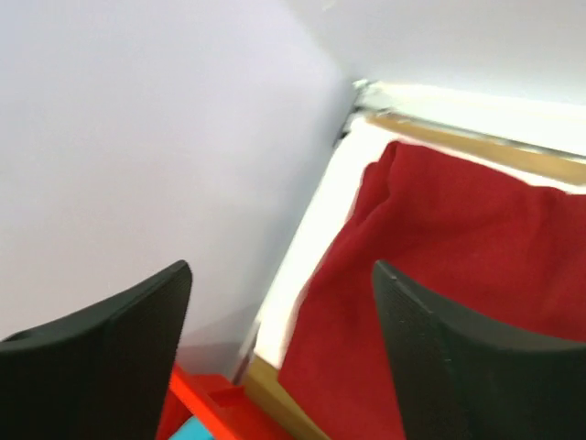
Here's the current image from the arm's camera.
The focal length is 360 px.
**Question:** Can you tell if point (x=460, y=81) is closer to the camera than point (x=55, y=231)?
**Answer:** No

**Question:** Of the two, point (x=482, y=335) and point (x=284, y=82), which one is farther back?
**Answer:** Point (x=284, y=82)

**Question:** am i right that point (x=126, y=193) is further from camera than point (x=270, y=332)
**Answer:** No

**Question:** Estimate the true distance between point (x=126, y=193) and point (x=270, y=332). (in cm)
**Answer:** 16.5 cm

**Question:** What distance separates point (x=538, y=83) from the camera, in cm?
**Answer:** 24.0 cm

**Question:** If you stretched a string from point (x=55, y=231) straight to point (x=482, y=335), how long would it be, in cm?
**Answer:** 25.6 cm

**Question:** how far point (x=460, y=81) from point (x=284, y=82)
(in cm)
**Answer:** 14.8 cm

